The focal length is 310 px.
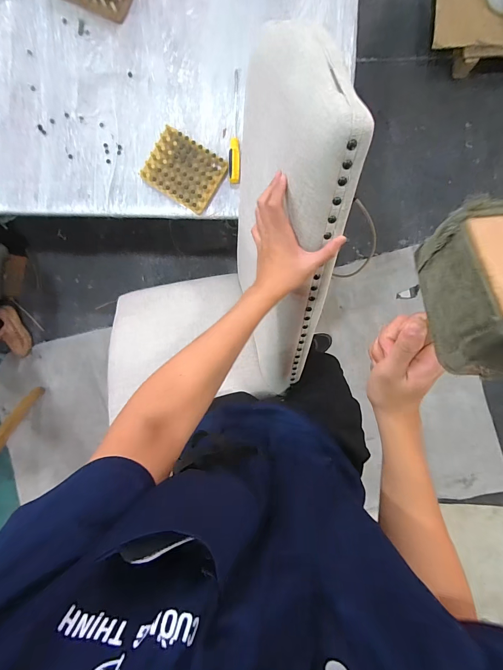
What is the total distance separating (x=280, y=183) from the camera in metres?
0.424

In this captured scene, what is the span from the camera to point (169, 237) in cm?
142.8

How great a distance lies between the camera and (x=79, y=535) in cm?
20.8

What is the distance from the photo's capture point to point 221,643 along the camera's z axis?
163mm

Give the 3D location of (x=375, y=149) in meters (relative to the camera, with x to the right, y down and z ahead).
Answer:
(0.535, -0.806, 1.363)

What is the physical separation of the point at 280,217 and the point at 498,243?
260 mm

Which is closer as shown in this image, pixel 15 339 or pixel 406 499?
pixel 406 499

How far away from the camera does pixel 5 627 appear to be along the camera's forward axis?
0.158 m

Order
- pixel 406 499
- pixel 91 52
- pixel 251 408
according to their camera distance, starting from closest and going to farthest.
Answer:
pixel 406 499 < pixel 251 408 < pixel 91 52

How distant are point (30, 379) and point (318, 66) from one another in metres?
1.697

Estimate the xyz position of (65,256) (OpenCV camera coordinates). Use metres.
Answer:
(-0.853, -0.360, 1.442)

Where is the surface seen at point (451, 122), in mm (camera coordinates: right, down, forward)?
(892, -946, 1401)

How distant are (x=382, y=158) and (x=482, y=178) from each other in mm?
495

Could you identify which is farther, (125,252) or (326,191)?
(125,252)

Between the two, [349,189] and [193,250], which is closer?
[349,189]

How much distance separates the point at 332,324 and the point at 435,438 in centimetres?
64.9

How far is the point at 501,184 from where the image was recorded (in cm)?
142.1

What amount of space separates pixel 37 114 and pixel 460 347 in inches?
46.38

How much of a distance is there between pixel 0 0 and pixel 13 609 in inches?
55.25

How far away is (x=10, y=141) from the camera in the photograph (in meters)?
0.897

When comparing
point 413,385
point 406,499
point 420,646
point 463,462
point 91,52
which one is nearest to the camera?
point 420,646

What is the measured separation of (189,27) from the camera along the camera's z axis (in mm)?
837

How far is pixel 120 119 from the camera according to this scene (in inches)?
34.27
